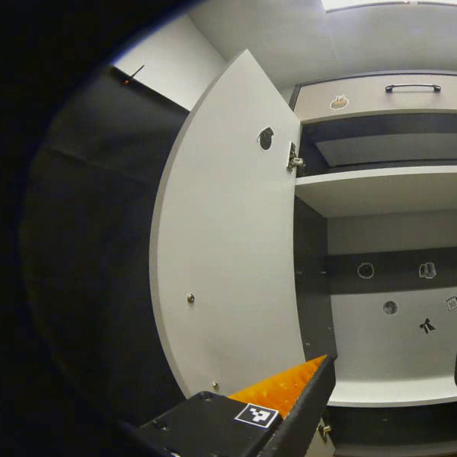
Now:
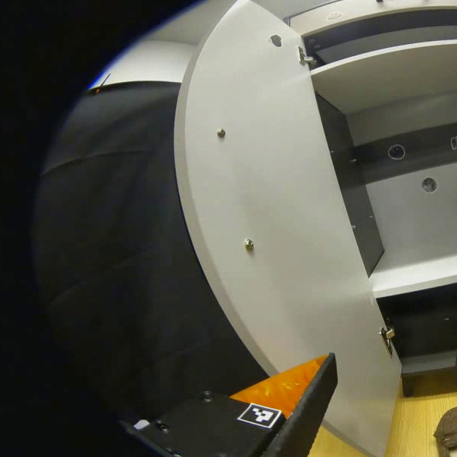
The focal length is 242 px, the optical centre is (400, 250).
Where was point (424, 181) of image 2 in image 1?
[386, 303]
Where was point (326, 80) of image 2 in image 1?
[309, 191]
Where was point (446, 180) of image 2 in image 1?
[407, 306]
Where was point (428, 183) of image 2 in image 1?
[389, 305]
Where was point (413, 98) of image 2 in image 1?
[394, 215]
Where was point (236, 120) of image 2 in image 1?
[201, 276]
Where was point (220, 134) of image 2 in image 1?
[186, 298]
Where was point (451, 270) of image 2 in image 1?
[387, 405]
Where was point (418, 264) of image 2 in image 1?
[361, 387]
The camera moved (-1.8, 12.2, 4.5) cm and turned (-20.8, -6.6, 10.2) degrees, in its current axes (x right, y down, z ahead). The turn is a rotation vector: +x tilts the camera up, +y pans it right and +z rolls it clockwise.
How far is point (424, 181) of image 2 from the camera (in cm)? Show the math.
Match in image 1: (386, 303)
Lens distortion: too large to triangulate
Depth by eye ≈ 58.3 cm
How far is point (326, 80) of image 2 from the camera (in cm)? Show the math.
Match in image 1: (309, 191)
Lens distortion: too large to triangulate
Depth by eye ≈ 33.9 cm
